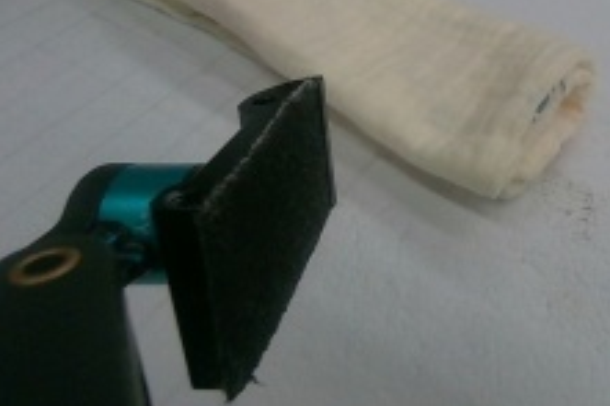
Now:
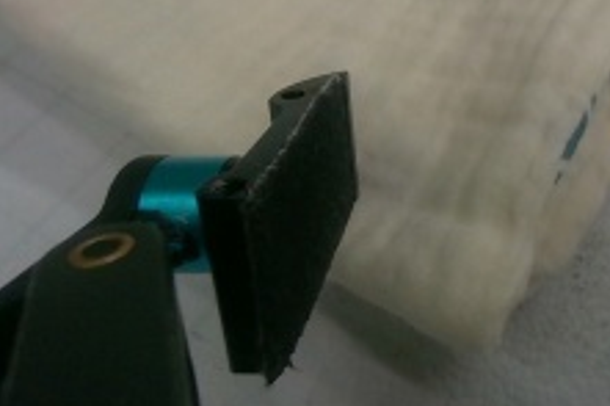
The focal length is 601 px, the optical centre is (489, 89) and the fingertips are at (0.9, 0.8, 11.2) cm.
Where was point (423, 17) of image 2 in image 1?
[463, 53]
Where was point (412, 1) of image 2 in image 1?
[457, 45]
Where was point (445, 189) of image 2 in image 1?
[475, 124]
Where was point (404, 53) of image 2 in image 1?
[452, 69]
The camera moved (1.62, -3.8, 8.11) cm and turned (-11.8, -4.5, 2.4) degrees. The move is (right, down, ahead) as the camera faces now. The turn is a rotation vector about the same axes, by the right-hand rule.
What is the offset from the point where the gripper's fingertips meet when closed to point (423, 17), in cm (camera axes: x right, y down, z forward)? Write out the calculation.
In image 1: (463, 53)
Lens distortion: small
Corrected for the turn = (463, 53) rotated by (11.8, 4.5, -2.4) degrees = (506, -74)
Disparity in y = -74 - 17 = -91 px
Pixels from centre = -74 - 89 = -163 px
Depth = (focal length * move down - pixels from centre * move ahead) / disparity = (601 * (-3.8) - (-163) * 8.11) / (-91) = (-2283.8 - (-1321.93)) / (-91) = -961.87 / (-91) = 10.6 cm
Right of the camera = (x - centre x) * depth / focal length = (423 - 489) * 10.6 / 601 = -1.2 cm
Down from the camera = (y - centre y) * depth / focal length = (17 - 89) * 10.6 / 601 = -1.3 cm
From the fingertips = (right, down, depth) - fingertips = (-1.2, -1.3, 10.6) - (0.9, 0.8, 11.2) = (-2.1, -2.1, -0.6) cm
Would closing now pinch that exact spot? no
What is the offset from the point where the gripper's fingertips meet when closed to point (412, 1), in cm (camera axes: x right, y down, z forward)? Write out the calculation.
In image 1: (457, 45)
Lens distortion: small
Corrected for the turn = (457, 45) rotated by (11.8, 4.5, -2.4) degrees = (500, -83)
Disparity in x = 500 - 412 = 88 px
Pixels from centre = 500 - 489 = 11 px
Depth = (focal length * move right - pixels from centre * move ahead) / disparity = (601 * 1.62 - 11 * 8.11) / 88 = (973.62 - 89.21) / 88 = 884.41 / 88 = 10.1 cm
Right of the camera = (x - centre x) * depth / focal length = (412 - 489) * 10.1 / 601 = -1.3 cm
Down from the camera = (y - centre y) * depth / focal length = (1 - 89) * 10.1 / 601 = -1.5 cm
From the fingertips = (right, down, depth) - fingertips = (-1.3, -1.5, 10.1) - (0.9, 0.8, 11.2) = (-2.2, -2.3, -1.1) cm
Would closing now pinch that exact spot? no
